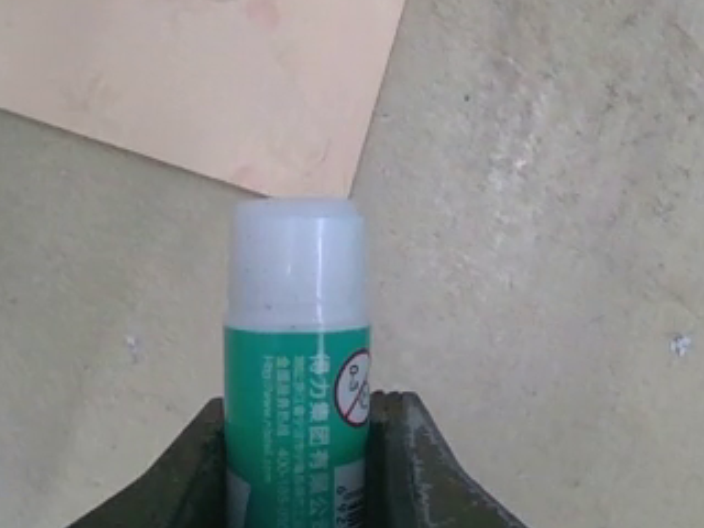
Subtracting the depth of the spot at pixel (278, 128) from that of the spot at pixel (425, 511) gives -13.9 cm.
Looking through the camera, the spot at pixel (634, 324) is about 26.7 cm away.
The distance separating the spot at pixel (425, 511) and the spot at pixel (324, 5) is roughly 16.8 cm.
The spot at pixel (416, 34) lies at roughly 24.6 cm from the camera.
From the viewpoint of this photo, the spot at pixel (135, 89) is 22.5 cm away.
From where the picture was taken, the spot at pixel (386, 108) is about 24.5 cm away.
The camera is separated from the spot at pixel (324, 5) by 23.7 cm.
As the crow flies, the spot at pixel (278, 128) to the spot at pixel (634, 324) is 11.6 cm.
